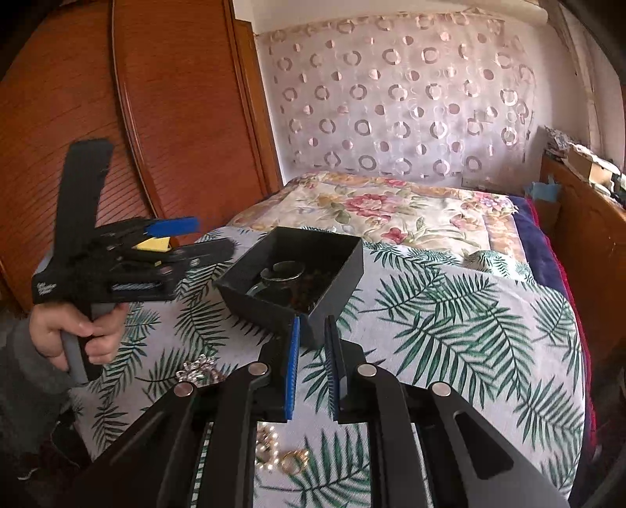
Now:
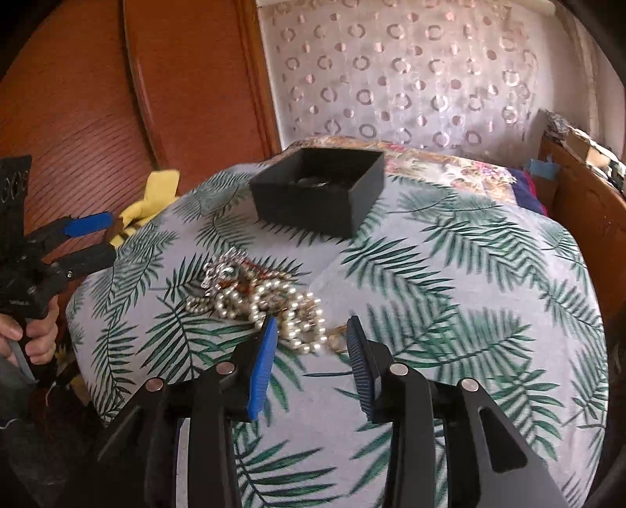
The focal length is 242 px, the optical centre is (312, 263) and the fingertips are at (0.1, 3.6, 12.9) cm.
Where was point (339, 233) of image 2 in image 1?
[305, 344]
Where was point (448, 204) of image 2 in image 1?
[432, 292]
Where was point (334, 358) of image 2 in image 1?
[285, 477]
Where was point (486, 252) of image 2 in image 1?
[464, 360]
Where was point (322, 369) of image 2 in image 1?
[274, 484]
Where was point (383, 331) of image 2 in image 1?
[332, 459]
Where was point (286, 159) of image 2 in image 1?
[260, 243]
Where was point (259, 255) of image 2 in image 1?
[227, 362]
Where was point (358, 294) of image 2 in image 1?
[314, 419]
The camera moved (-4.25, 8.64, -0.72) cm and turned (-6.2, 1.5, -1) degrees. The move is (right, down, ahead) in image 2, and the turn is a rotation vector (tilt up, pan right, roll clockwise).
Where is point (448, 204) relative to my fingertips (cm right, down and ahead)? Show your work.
Same point in image 1: (432, 292)
Lens distortion: too large to triangulate
Depth by eye: about 27.3 cm
Right of the camera: about 17.8 cm
Down from the camera: about -7.8 cm
From the fingertips = (right, down, depth) - fingertips = (17.8, -7.8, 27.3) - (0.1, 3.6, 12.9) = (17.7, -11.4, 14.4) cm
Between the fingers? no
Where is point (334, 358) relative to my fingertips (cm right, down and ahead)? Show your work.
Same point in image 1: (285, 477)
Lens distortion: too large to triangulate
Depth by eye: about 15.7 cm
Right of the camera: about 1.5 cm
Down from the camera: about 6.5 cm
From the fingertips = (right, down, depth) - fingertips = (1.5, 6.5, 15.7) - (0.1, 3.6, 12.9) = (1.4, 2.9, 2.8) cm
Between the fingers? no
